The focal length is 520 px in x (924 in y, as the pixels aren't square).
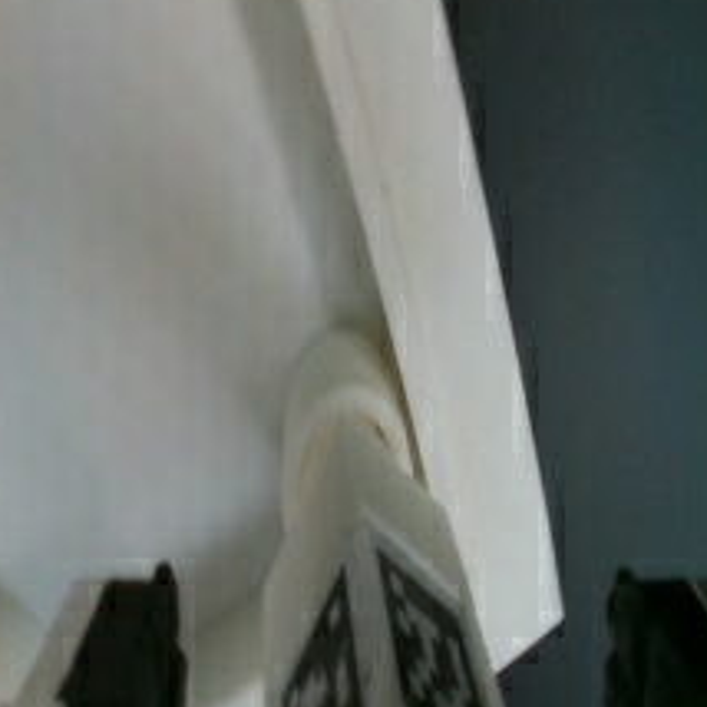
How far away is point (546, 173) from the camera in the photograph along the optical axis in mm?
148

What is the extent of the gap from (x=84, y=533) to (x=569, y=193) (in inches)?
5.96

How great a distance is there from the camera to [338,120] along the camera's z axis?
113mm

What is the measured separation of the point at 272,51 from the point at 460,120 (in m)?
0.051

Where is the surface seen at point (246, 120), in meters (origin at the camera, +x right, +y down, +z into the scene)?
(-0.028, -0.035, 0.138)

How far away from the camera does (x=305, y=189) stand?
14.2cm

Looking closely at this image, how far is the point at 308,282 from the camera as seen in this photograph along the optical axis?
147 mm

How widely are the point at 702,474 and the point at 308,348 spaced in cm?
13.0

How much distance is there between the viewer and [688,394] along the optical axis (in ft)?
0.537

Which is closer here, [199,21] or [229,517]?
[199,21]

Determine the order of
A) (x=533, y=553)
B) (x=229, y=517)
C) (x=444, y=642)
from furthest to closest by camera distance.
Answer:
(x=229, y=517), (x=533, y=553), (x=444, y=642)

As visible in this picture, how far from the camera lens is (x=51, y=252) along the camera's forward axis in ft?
0.459

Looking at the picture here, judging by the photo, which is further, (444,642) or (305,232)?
(305,232)

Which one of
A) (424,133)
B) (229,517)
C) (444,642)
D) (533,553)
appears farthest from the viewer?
(229,517)

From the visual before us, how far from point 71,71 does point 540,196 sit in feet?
0.415

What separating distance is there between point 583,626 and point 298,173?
126mm

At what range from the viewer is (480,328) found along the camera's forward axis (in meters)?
0.124

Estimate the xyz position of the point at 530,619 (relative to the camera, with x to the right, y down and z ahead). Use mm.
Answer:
(47, 40, 140)

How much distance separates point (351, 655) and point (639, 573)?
13.4 centimetres

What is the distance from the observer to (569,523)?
0.553 ft

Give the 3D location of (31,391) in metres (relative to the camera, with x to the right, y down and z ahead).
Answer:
(-0.089, 0.006, 0.146)

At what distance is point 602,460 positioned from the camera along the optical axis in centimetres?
16.6

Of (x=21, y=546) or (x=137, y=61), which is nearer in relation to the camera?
(x=137, y=61)
